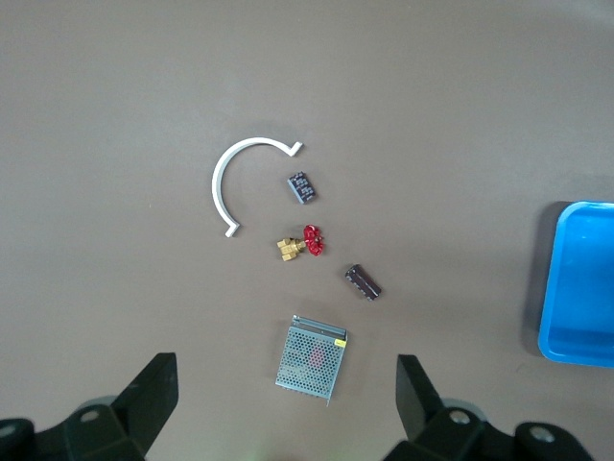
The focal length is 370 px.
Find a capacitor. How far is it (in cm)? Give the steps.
Position in the image: (305, 187)
Endpoints: (294, 175), (309, 200)
Size in pixels = sqrt((309 - 294)**2 + (200 - 175)**2) = 29 px
Real size ~ 4.7 cm
Distance from the camera = focal length * real size / size in pixels = 370 * 4.7 / 29 = 60.0 cm
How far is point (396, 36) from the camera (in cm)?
59.3
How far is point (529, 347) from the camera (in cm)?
63.6
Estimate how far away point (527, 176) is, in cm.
60.3
